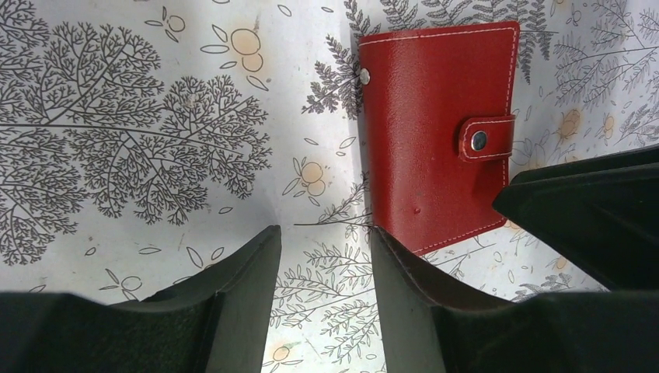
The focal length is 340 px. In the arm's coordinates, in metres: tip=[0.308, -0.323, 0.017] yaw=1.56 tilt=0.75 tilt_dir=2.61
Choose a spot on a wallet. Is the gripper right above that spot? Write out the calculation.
Wallet: pixel (437, 71)
Spot straight below the gripper: (316, 224)
Error right in the picture ~ 0.047 m
Error up in the picture ~ 0.069 m
Picture right, in the arm's axes = (cos(yaw), sin(yaw)) = (cos(1.56), sin(1.56)) = (0.011, 1.000)
Picture up, in the arm's axes = (-sin(yaw), cos(yaw)) = (-1.000, 0.011)
Move = error right * picture right + error up * picture up = 0.047 * (0.011, 1.000) + 0.069 * (-1.000, 0.011) = (-0.068, 0.048) m
New position = tip + move = (0.308, -0.323) + (-0.068, 0.048) = (0.240, -0.275) m
Length of the move = sqrt((-0.068)**2 + 0.048**2) = 0.083 m
Lined up (within 0.02 m)? 0.083 >= 0.02, so no
